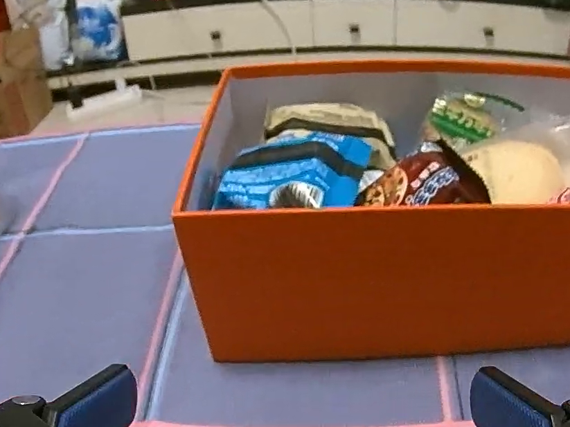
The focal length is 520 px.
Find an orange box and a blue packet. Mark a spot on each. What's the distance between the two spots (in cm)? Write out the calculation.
Orange box: pixel (295, 285), depth ≈ 23.3 cm
Blue packet: pixel (303, 169), depth ≈ 24.2 cm
Difference across the image ≈ 5.4 cm
Depth difference = 24.2 - 23.3 = 0.9 cm
Total distance = sqrt(difference across the image^2 + depth difference^2) = sqrt(5.4^2 + 0.9^2) = 5.5 cm
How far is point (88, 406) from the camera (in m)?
0.11
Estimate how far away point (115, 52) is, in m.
1.45
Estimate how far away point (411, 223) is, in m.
0.21
